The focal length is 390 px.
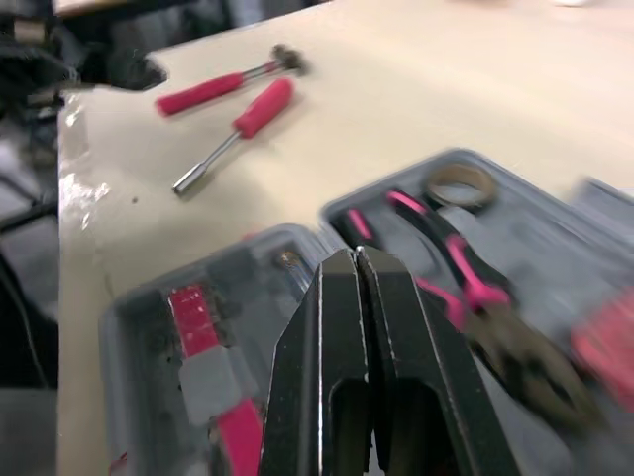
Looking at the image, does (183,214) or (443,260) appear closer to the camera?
(443,260)

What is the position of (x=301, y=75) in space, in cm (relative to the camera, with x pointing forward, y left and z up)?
(43.0, 1.8, 18.5)

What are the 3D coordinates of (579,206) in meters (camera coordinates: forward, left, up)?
(0.210, -0.144, 0.019)

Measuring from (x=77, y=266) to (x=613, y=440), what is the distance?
0.30 metres

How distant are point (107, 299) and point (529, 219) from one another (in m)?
0.25

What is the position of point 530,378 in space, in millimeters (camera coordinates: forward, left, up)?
(148, -83, -53)

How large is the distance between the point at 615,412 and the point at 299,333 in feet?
0.47

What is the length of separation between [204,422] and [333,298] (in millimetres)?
115

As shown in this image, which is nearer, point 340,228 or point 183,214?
point 340,228

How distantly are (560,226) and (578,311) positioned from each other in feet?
0.18

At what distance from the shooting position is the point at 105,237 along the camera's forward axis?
0.28 m

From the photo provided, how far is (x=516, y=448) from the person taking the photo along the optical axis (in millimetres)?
133

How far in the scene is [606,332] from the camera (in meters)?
0.15

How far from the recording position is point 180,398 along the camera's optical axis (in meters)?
0.17

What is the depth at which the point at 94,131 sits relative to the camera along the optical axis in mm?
411

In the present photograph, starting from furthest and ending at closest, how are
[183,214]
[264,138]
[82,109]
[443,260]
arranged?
1. [82,109]
2. [264,138]
3. [183,214]
4. [443,260]

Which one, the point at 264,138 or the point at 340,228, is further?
the point at 264,138

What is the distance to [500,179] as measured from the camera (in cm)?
23.7

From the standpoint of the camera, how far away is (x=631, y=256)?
0.18 metres

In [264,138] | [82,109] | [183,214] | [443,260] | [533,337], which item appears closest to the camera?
[533,337]

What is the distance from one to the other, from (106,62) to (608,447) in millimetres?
354

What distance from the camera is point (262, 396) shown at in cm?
16.1

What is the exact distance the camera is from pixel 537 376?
148mm
